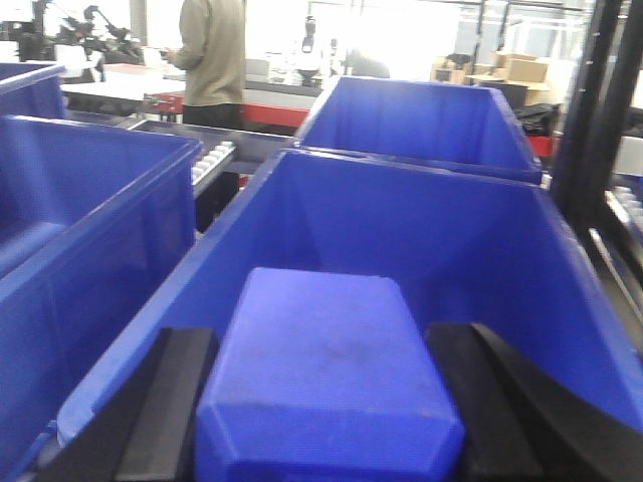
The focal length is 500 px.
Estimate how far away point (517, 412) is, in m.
0.08
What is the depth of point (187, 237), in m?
0.71
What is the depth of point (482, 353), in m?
0.10
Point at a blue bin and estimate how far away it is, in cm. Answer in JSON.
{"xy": [454, 128], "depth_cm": 110.3}
